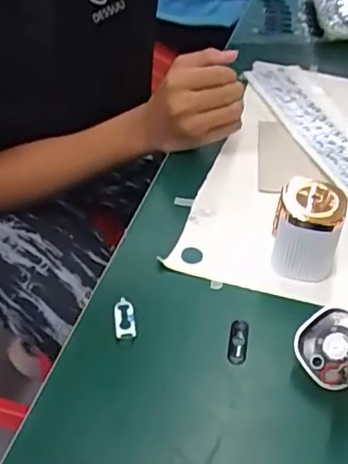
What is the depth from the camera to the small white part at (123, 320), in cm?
47.8
